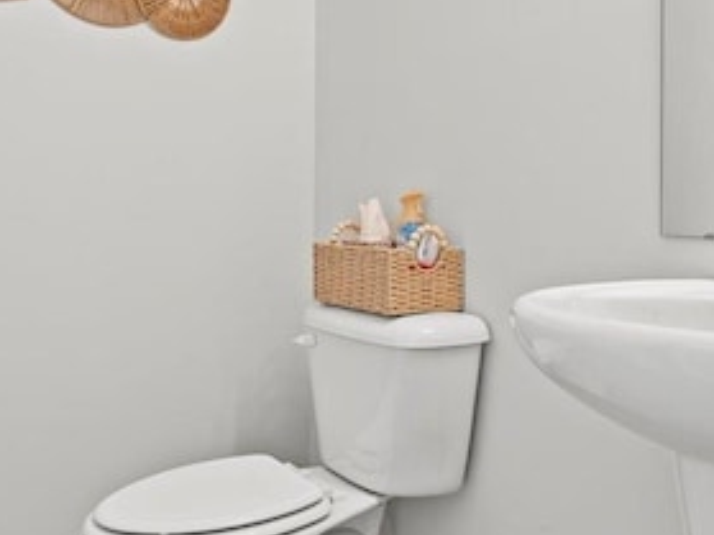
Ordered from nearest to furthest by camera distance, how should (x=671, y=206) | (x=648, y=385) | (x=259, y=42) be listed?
(x=648, y=385) → (x=671, y=206) → (x=259, y=42)

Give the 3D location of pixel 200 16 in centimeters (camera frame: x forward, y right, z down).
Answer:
(200, -40, -65)

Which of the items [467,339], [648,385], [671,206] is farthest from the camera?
[467,339]

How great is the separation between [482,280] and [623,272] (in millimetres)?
362

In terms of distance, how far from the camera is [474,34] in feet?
5.43

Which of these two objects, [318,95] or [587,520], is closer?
[587,520]

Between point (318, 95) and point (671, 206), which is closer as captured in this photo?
point (671, 206)

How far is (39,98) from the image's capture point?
1816 mm

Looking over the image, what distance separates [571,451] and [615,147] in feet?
1.85

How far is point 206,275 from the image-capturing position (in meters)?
2.08

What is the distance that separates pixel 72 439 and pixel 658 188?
142 centimetres

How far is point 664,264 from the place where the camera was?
1.33 meters

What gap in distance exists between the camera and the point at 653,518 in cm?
136

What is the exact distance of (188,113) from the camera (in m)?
2.01

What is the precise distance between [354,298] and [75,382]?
27.9 inches

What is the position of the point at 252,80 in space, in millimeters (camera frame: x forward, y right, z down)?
(2111, -283, -508)

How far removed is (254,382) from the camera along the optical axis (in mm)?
2176

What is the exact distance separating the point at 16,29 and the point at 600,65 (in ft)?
4.20

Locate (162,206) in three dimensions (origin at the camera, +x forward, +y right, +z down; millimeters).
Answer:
(1999, -490, -159)

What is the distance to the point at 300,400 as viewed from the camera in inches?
88.8

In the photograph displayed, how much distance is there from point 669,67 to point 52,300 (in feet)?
4.65

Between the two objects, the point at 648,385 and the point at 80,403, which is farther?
the point at 80,403

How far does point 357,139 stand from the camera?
2048mm
